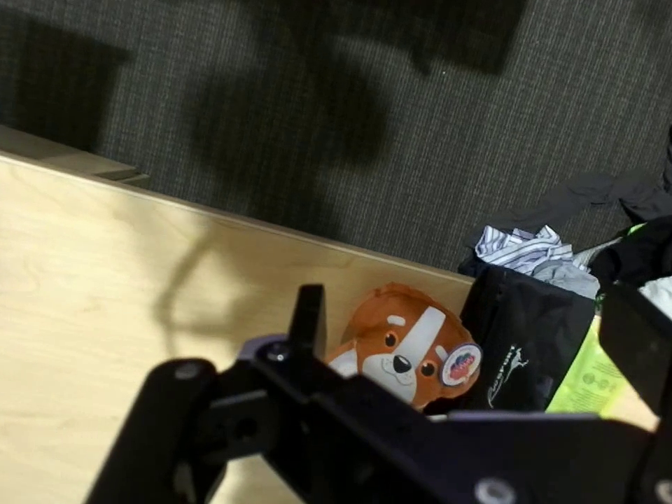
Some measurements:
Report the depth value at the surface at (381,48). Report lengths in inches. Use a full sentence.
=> Relative to the camera, the surface at (381,48) sits at a depth of 43.9 inches.
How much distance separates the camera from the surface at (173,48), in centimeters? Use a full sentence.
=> Seen from the camera, the surface at (173,48) lies at a depth of 111.0 centimeters.
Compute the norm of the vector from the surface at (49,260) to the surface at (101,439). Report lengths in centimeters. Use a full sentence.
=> The real-world distance between the surface at (49,260) and the surface at (101,439) is approximately 15.3 centimeters.
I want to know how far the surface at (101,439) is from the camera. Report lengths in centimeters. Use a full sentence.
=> Along the camera's viewing axis, the surface at (101,439) is 43.5 centimeters out.
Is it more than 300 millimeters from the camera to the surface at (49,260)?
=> yes
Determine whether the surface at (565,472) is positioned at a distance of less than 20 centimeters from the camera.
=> yes
